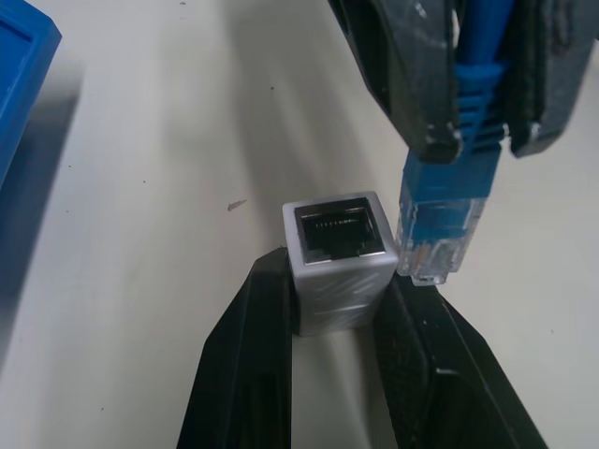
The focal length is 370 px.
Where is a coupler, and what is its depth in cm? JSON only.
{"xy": [337, 262], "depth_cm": 7.3}
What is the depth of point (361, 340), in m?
0.092
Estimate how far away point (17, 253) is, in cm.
11.3
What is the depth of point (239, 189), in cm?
12.5
